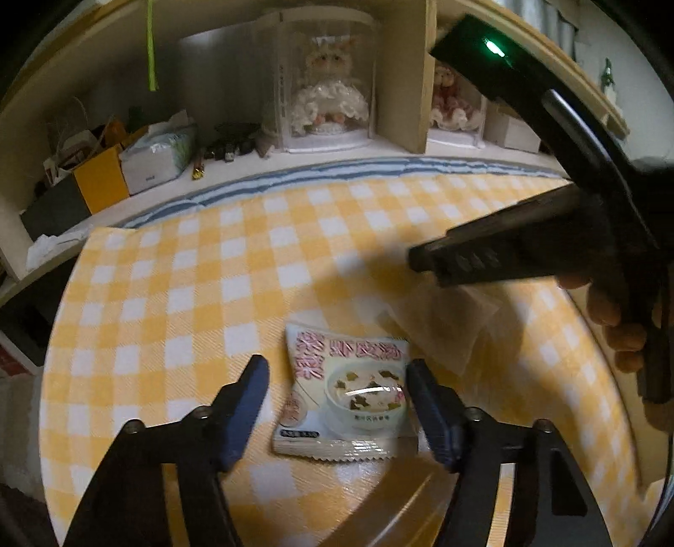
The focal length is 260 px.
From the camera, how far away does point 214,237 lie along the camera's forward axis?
0.16 meters

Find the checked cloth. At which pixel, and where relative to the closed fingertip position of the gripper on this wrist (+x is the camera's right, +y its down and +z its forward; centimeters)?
(236, 260), offset (-5.8, -5.3, 1.5)

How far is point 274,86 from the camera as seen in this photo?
0.717 ft

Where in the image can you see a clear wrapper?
(447, 324)

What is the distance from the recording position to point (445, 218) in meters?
0.18

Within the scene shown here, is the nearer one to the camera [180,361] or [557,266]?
[557,266]

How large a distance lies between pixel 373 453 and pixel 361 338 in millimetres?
50

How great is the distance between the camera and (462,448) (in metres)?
0.06

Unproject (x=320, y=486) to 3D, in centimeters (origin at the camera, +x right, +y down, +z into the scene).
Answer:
(-0.6, 7.2, 7.9)

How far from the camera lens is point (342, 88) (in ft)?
0.78

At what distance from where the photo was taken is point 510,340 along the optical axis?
0.394 feet

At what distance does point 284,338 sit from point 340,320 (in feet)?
0.09

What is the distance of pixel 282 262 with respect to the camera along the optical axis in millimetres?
145

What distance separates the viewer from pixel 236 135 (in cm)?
30.5

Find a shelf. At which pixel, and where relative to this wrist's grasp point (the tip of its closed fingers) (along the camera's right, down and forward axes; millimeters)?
(329,151), offset (-8, -189, 130)

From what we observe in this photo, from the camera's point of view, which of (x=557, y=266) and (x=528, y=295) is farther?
(x=528, y=295)

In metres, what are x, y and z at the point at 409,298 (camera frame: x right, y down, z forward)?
(0.037, 0.003, 0.133)

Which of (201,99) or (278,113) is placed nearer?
(278,113)

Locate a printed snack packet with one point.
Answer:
[344,400]

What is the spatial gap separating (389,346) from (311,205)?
0.11m

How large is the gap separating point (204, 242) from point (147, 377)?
9.3cm
